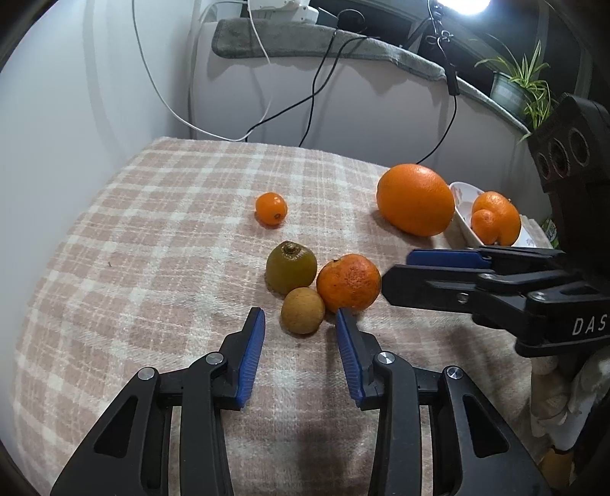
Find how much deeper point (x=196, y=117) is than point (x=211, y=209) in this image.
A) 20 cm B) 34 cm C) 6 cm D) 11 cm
A

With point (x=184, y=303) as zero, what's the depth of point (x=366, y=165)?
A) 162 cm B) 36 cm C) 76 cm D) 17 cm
D

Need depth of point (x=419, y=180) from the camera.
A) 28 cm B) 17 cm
B

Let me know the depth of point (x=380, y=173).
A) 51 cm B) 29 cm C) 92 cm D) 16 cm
B

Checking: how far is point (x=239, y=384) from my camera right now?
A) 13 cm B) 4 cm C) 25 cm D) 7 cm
D

